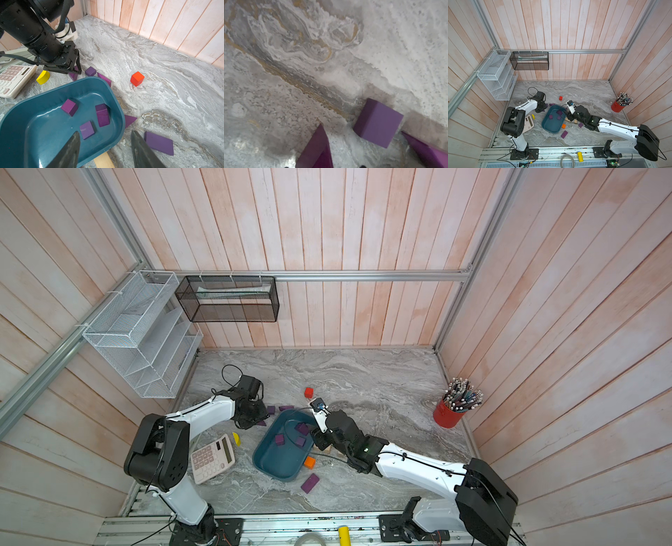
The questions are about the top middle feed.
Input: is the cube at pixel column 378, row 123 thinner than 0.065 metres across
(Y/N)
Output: Y
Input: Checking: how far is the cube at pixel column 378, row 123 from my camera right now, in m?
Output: ~0.101 metres
